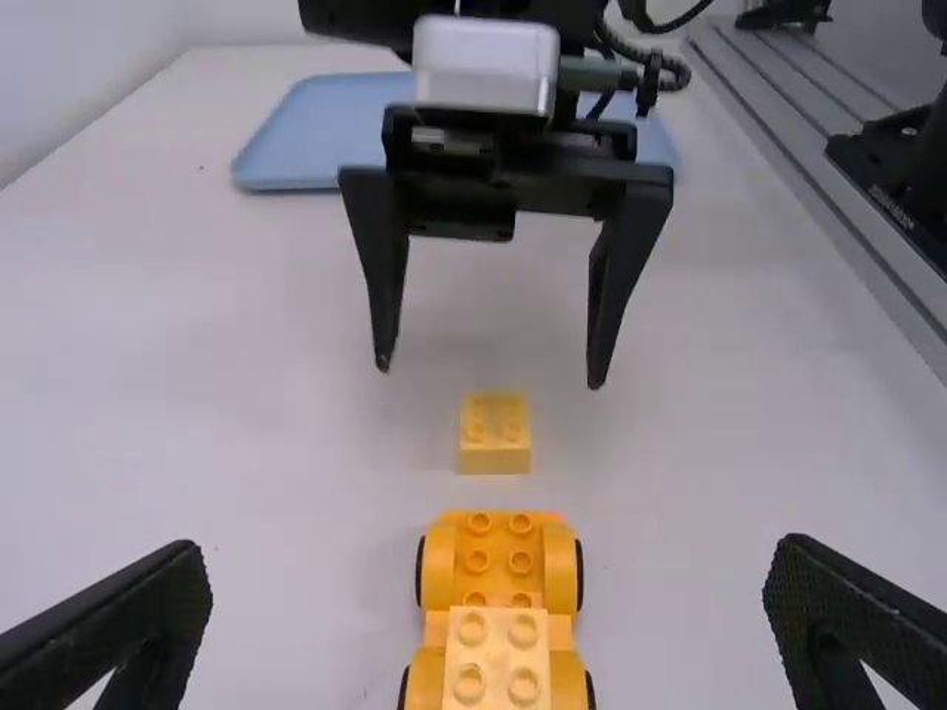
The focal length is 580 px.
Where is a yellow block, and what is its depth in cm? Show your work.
Location: (494, 417)
Edge pixels: (494, 392), (494, 472)
Size in pixels = 472 − 392 = 80 px
Actual size ≈ 3.9 cm
Depth = focal length × actual size / size in pixels = 580 × 3.9 / 80 = 28.3 cm
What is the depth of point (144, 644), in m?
0.08
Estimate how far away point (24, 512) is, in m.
0.26
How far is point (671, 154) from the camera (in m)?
0.51
